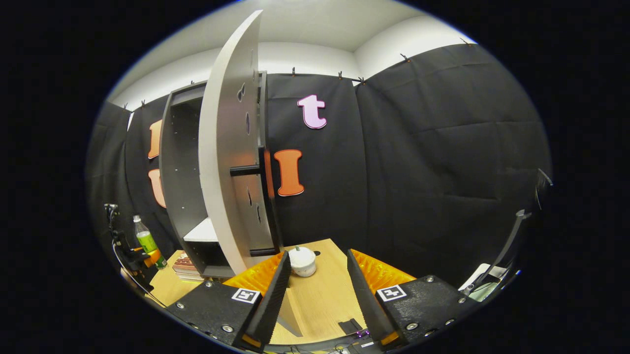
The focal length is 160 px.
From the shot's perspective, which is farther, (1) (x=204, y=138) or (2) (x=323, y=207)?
(2) (x=323, y=207)

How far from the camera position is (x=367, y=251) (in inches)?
44.34

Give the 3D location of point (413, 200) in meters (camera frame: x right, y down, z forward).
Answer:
(0.536, 0.123, 0.746)

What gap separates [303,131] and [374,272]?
0.996m

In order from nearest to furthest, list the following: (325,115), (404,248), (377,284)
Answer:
(377,284) → (404,248) → (325,115)

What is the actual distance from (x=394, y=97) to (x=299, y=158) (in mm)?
761

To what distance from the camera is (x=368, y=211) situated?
1.123 meters

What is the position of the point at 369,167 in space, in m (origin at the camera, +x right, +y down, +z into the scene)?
(0.388, -0.109, 1.090)

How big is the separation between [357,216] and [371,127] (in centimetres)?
73.4

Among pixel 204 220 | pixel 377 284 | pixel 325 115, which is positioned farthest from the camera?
pixel 325 115

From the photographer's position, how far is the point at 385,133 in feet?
2.976

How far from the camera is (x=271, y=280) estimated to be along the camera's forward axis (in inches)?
3.44

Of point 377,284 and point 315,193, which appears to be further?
point 315,193

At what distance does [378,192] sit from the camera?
1.023 meters

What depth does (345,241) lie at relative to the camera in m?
1.097

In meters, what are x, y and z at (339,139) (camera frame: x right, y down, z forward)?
(0.158, -0.320, 1.036)

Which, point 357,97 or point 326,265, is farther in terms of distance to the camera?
point 357,97

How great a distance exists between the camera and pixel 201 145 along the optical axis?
86 mm

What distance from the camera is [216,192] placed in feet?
0.310

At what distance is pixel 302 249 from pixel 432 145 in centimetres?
82.7

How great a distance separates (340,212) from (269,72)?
1379mm

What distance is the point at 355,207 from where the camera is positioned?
1091mm

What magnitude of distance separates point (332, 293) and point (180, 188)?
2.506 feet
